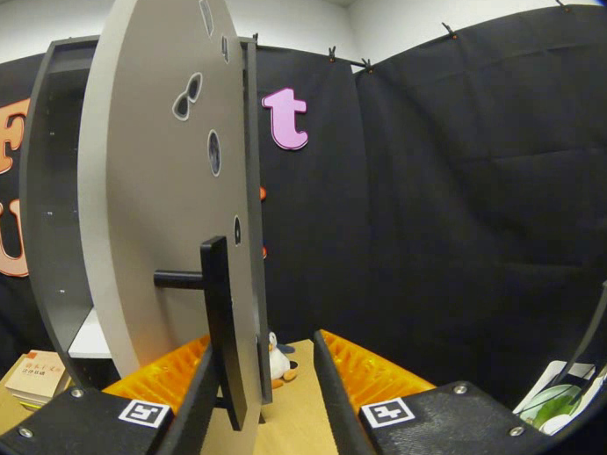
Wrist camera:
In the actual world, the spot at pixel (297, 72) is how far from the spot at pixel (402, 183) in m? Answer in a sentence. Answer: I'd say 0.663 m.
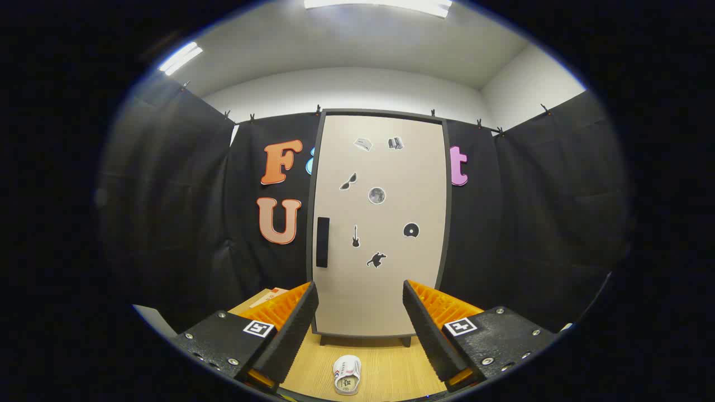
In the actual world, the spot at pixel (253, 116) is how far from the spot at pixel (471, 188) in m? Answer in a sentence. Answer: I'd say 1.748 m.
